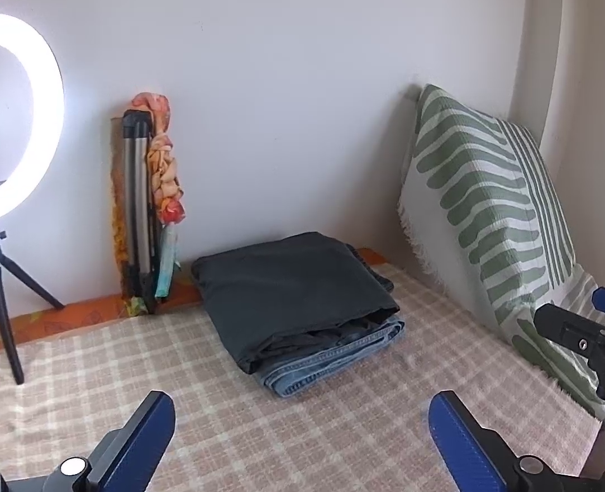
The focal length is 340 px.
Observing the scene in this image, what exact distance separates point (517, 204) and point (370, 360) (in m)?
0.524

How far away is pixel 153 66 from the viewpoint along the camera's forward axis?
407 mm

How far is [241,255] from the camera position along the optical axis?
1.797ft

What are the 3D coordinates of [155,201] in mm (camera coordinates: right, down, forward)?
(-199, -65, 438)

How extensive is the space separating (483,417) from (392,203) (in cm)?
54.8

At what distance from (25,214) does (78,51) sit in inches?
9.49

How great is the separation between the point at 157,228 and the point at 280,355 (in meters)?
0.243

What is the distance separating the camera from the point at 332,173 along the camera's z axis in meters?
0.671

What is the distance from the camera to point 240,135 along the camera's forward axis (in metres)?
0.534

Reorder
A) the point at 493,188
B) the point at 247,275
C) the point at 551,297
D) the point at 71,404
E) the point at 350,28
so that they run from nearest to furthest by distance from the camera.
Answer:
the point at 71,404, the point at 247,275, the point at 350,28, the point at 493,188, the point at 551,297

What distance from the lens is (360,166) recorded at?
0.703m

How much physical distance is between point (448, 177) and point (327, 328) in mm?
444

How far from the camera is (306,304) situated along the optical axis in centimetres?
42.3

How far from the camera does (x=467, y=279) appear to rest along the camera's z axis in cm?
63.3

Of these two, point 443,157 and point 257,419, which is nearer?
point 257,419

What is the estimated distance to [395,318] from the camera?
484mm

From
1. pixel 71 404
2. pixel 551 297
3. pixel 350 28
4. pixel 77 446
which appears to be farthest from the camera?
pixel 551 297

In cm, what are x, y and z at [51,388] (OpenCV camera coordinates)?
(-31.6, 16.3, 31.6)

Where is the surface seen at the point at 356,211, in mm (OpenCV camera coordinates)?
(118, -77, 752)

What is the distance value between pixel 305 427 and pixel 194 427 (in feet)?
0.404

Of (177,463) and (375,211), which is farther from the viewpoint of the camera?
(375,211)

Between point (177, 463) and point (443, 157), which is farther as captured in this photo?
point (443, 157)

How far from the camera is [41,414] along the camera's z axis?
279mm
